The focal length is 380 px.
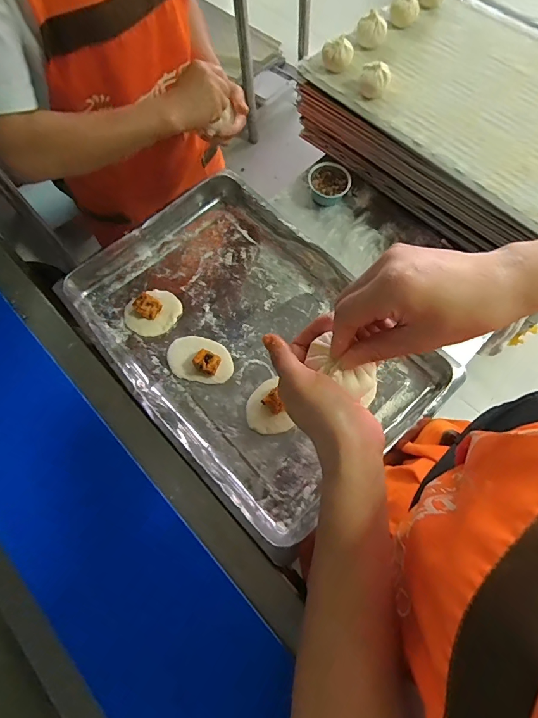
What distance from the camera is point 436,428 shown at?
19.94 inches

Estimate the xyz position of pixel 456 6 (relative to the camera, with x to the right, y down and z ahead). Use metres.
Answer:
(0.368, -0.693, 0.747)

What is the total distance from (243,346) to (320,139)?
1.557 ft

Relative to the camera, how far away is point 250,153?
180.4 cm

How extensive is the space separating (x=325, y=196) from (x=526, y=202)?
32.7cm

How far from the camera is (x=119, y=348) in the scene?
0.64m

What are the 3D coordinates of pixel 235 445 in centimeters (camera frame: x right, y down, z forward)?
(-5.2, 13.5, 59.2)

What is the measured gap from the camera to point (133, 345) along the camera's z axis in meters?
0.65

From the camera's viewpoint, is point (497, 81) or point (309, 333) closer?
point (309, 333)

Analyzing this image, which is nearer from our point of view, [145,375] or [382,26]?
[145,375]

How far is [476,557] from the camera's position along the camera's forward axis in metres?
0.19

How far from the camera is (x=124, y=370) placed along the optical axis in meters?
0.60

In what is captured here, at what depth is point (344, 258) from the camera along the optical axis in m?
0.72

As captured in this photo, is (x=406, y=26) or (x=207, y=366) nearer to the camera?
(x=207, y=366)

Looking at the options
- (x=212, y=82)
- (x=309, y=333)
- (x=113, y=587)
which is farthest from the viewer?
(x=113, y=587)

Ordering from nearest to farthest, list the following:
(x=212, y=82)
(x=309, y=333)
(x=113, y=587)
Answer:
(x=309, y=333) < (x=212, y=82) < (x=113, y=587)

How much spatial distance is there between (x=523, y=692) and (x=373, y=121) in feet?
2.47

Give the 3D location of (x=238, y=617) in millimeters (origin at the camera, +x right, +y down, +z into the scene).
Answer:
(-51, 441, 648)

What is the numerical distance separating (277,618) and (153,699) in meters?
0.20

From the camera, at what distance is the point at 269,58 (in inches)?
64.68

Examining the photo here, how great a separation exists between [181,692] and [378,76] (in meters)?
0.99

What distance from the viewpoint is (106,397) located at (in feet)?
1.94

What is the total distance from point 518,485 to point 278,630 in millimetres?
393
